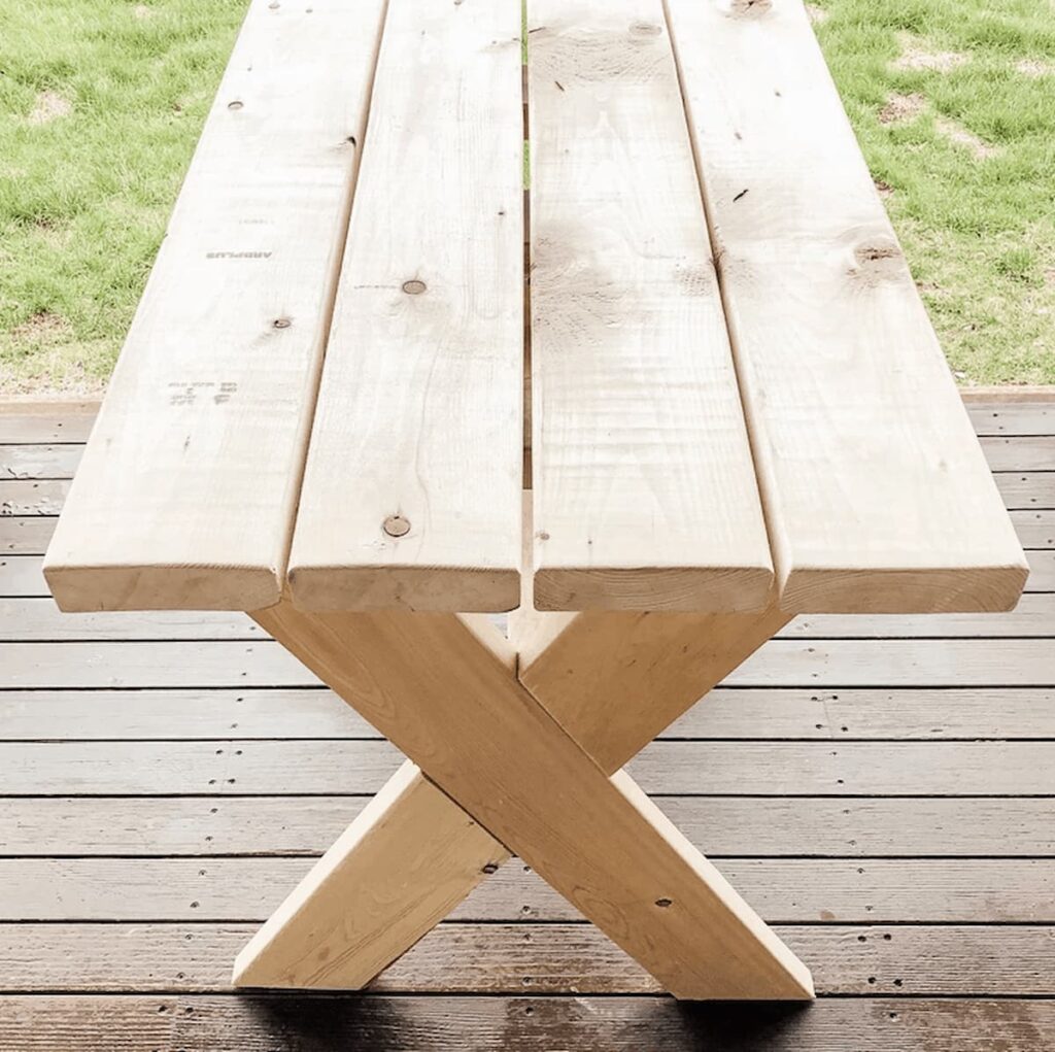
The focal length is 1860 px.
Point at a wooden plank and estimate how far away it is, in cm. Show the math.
Pixel: (539, 801)
Endpoints: (286, 603), (805, 999)
Span in the image = √((805 - 286)² + (999 - 603)²) = 653 px
Real span ≈ 63.0 cm
Depth = focal length × real span / span in the image = 1860 × 63.0 / 653 = 179.4 cm
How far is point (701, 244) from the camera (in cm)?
177.2
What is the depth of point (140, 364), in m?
1.652
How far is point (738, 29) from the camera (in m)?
2.120
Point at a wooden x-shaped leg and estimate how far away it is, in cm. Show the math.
Pixel: (518, 792)
Endpoints: (387, 784), (805, 970)
Span in the image = √((805 - 387)² + (970 - 784)²) = 458 px
Real span ≈ 44.3 cm
Depth = focal length × real span / span in the image = 1860 × 44.3 / 458 = 179.9 cm
